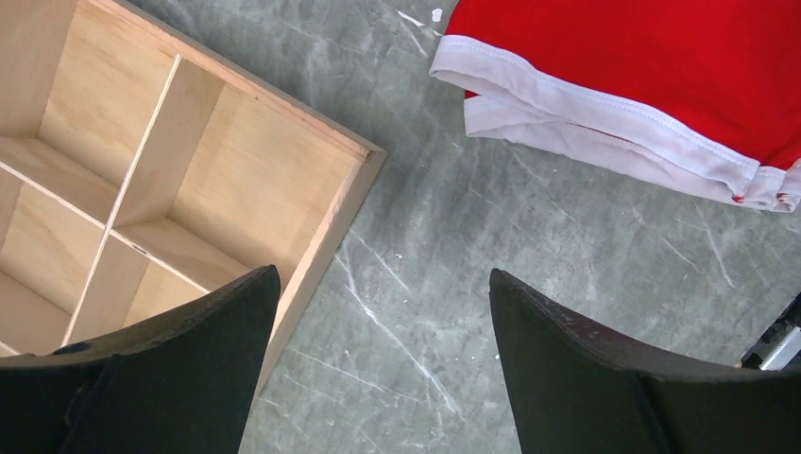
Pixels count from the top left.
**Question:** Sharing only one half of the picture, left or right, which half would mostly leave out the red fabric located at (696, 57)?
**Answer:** Left.

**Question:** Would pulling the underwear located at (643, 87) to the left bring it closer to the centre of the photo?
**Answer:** Yes.

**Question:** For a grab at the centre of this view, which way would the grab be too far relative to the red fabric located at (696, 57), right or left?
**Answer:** Left.

